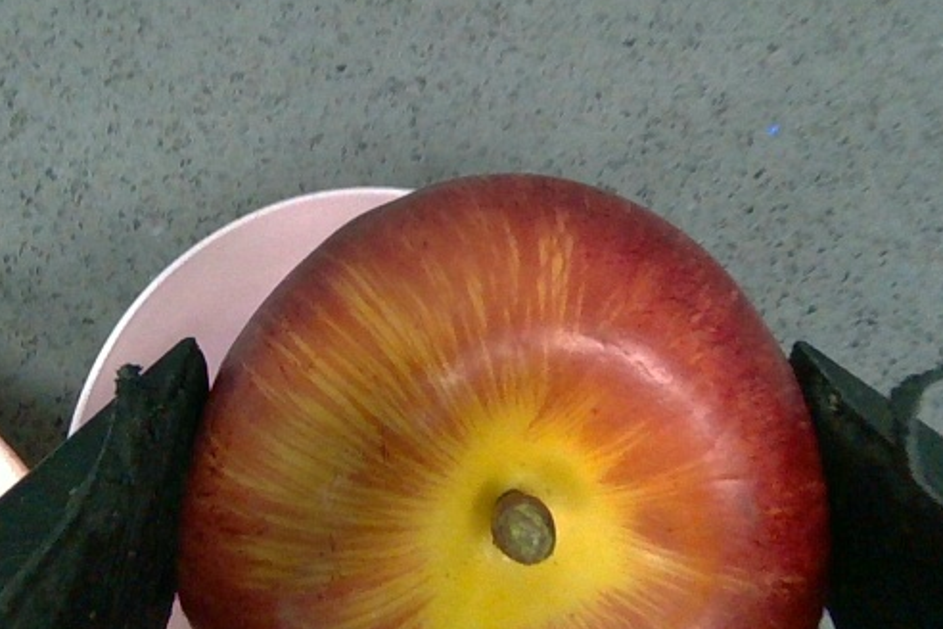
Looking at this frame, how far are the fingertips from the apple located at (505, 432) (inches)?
It's 1.1 in.

